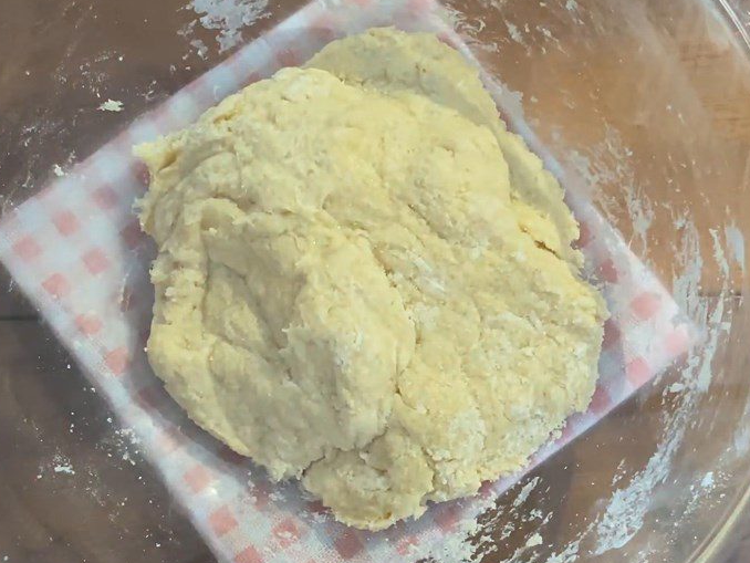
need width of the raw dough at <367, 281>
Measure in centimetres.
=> 14.0 cm
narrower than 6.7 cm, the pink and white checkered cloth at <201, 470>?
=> No
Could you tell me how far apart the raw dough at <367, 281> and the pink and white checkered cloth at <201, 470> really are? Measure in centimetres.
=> 8.2 cm
